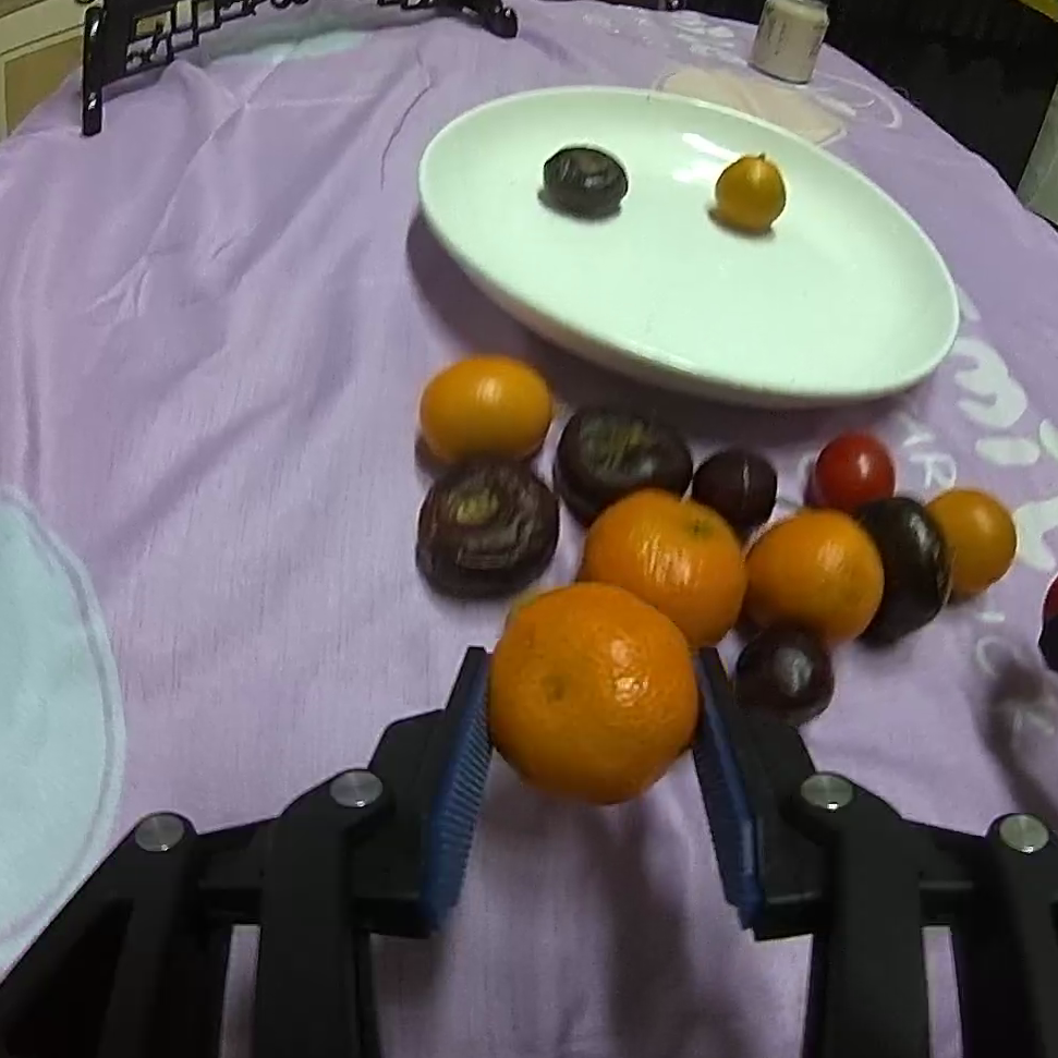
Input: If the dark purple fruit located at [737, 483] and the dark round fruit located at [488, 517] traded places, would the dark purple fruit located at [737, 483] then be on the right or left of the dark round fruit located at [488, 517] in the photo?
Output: left
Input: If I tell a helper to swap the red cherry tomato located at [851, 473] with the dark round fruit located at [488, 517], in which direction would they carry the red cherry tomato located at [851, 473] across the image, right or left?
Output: left
